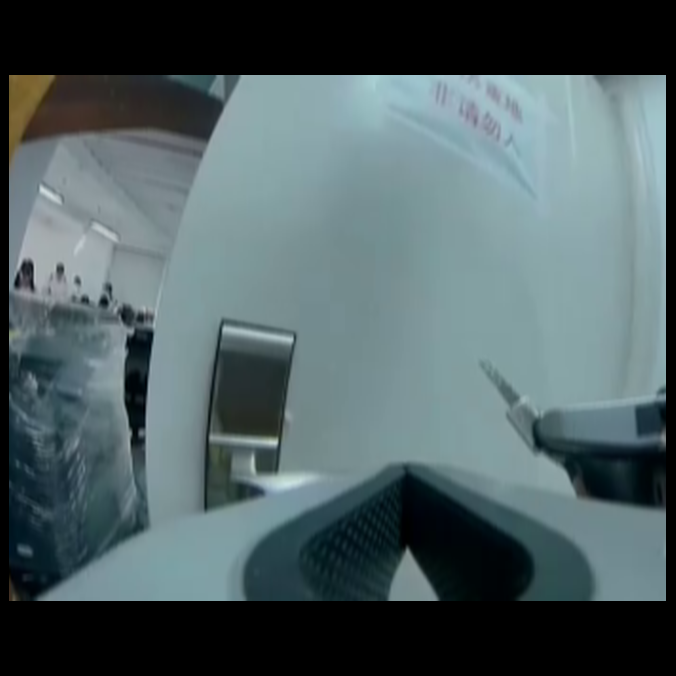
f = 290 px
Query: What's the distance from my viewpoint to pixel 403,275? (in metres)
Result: 0.310
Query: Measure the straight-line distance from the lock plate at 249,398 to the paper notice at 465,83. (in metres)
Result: 0.519
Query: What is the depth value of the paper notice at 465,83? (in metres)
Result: 0.315
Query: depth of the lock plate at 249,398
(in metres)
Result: 0.270
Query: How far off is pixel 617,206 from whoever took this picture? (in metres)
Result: 0.450
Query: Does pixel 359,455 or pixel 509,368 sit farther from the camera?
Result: pixel 509,368
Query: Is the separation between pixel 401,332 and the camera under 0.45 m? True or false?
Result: True
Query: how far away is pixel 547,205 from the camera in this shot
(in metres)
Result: 0.373
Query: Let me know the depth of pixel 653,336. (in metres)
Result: 0.425
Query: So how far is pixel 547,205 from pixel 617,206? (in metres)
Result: 0.340
